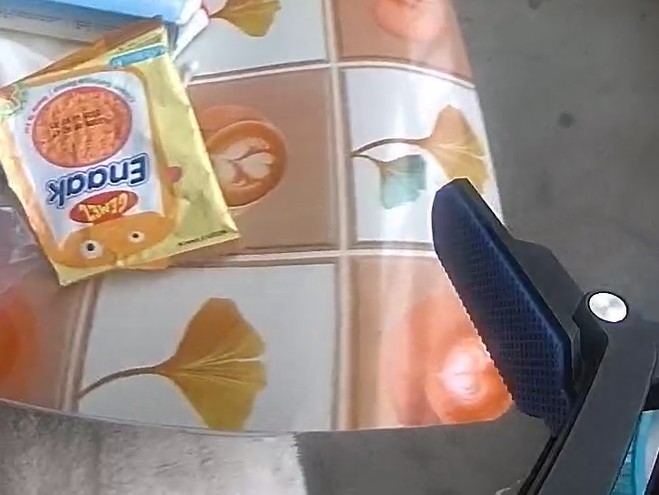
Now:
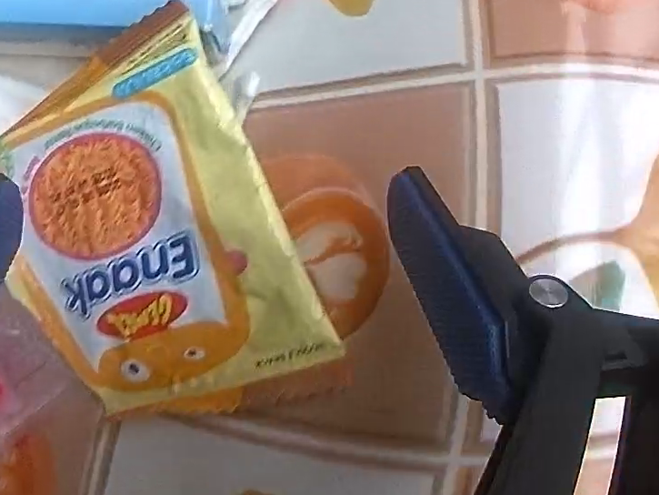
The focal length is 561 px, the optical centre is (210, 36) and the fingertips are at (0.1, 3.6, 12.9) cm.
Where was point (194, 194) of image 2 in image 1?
[152, 130]
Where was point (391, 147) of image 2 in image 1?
[280, 99]
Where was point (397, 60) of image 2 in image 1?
[283, 58]
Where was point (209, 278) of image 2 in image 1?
[155, 184]
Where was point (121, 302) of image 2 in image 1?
[91, 197]
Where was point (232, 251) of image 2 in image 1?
[173, 167]
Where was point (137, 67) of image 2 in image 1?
[128, 51]
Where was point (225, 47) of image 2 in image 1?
[174, 47]
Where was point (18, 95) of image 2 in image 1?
[29, 57]
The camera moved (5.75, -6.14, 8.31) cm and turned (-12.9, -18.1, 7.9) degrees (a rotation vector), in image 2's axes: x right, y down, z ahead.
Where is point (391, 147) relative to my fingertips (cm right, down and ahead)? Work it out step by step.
Match in image 1: (280, 99)
Lens distortion: small
Corrected for the turn = (280, 99) rotated by (12.9, 18.1, -7.9) degrees = (475, -53)
Parallax in y = -53 - 147 = -200 px
Pixels from centre = -53 - 36 = -89 px
Depth = (focal length * move down - pixels from centre * move ahead) / parallax = (561 * (-6.14) - (-89) * 8.31) / (-200) = (-3444.54 - (-739.59)) / (-200) = -2704.95 / (-200) = 13.5 cm
Right of the camera ~ 4.6 cm
Down from the camera ~ 2.8 cm
From the fingertips = (right, down, depth) - fingertips = (4.6, 2.8, 13.5) - (0.1, 3.6, 12.9) = (4.5, -0.8, 0.6) cm
Between the fingers? maybe
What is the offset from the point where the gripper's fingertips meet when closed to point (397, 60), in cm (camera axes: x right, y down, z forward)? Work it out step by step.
Match in image 1: (283, 58)
Lens distortion: small
Corrected for the turn = (283, 58) rotated by (12.9, 18.1, -7.9) degrees = (475, -99)
Parallax in y = -99 - 60 = -159 px
Pixels from centre = -99 - 36 = -135 px
Depth = (focal length * move down - pixels from centre * move ahead) / parallax = (561 * (-6.14) - (-135) * 8.31) / (-159) = (-3444.54 - (-1121.85)) / (-159) = -2322.69 / (-159) = 14.6 cm
Right of the camera ~ 5.1 cm
Down from the camera ~ 0.6 cm
From the fingertips = (right, down, depth) - fingertips = (5.1, 0.6, 14.6) - (0.1, 3.6, 12.9) = (5.0, -3.0, 1.7) cm
Between the fingers? no
